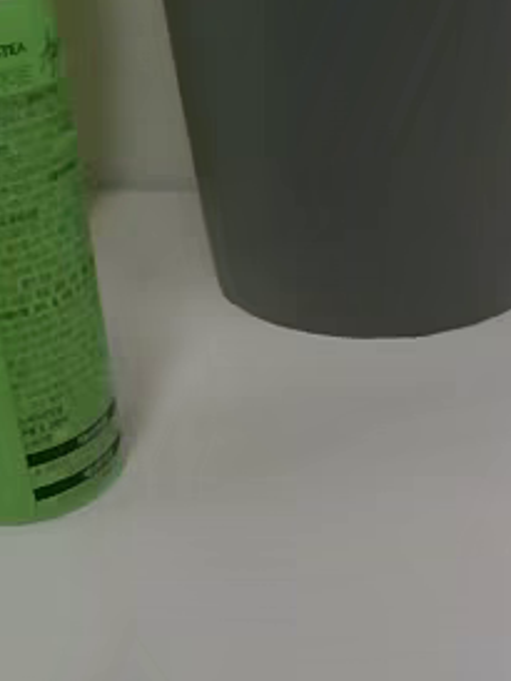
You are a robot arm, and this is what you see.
[request] Straight-line distance, the spot at pixel x=190, y=310 to the spot at pixel x=407, y=265? In cm, please.
[reply] 10.9
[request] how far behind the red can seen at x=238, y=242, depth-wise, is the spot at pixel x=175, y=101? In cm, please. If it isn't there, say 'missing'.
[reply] missing
[request] Give the pixel coordinates of the gray bin. If it isn't there, say 'missing'.
[reply] x=377, y=6
